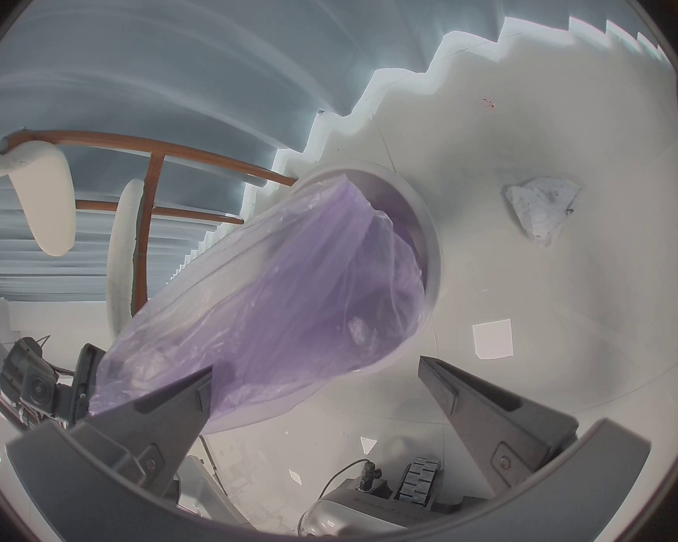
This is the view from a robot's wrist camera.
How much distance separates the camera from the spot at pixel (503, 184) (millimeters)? 281
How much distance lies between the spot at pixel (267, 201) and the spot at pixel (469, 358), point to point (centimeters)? 74.1
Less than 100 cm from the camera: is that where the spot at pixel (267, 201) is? Yes.
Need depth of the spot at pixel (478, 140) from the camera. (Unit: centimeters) 29.9
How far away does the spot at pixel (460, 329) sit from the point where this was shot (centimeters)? 32.6
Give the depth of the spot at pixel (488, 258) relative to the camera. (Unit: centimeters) 30.2
